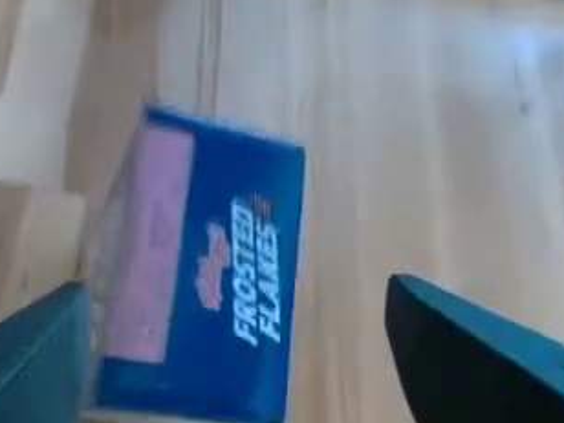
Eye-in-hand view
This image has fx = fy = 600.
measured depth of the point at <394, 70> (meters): 0.353
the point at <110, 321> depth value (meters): 0.122
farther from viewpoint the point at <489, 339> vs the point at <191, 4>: point at <191, 4>
